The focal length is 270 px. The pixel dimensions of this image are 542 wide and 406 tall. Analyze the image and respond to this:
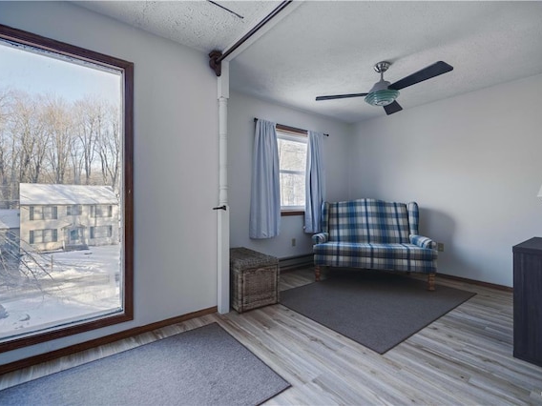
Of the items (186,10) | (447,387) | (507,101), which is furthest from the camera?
(507,101)

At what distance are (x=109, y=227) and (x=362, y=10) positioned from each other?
2466 mm

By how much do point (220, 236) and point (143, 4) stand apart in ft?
6.08

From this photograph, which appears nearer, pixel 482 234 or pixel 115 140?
pixel 115 140

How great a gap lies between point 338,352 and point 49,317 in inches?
78.9

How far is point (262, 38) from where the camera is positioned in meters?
2.22

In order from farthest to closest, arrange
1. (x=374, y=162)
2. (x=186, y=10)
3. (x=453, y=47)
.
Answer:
(x=374, y=162), (x=453, y=47), (x=186, y=10)

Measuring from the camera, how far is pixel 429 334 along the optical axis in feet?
6.84

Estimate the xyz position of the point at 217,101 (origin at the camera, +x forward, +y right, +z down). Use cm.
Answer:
(250, -51, -96)

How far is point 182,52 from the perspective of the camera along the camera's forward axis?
230 cm

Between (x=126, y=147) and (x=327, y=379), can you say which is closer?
(x=327, y=379)

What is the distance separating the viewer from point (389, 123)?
13.6ft

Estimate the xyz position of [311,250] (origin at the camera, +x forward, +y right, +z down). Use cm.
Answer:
(422, 64, 75)

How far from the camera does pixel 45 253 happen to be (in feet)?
5.96

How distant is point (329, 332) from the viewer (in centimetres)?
213

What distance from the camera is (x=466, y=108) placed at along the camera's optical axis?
3353 mm

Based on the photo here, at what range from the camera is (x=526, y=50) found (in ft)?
7.85

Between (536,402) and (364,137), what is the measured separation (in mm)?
3796

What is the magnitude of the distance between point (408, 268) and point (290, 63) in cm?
262

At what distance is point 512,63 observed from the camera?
2.62 m

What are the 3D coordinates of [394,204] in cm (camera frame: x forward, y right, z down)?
(379, 176, 2)

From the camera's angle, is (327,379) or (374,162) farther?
(374,162)

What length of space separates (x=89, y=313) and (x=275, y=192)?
2.39 meters
